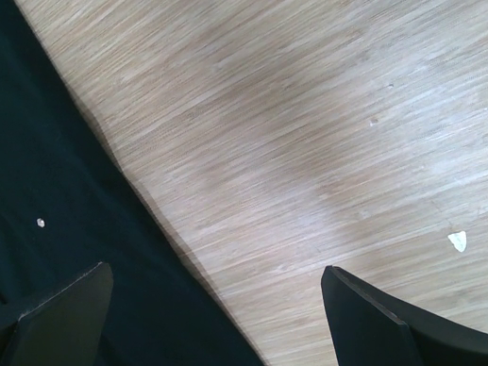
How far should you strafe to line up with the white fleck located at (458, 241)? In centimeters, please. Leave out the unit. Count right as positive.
14.6

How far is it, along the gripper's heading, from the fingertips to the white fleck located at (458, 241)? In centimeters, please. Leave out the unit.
5.3

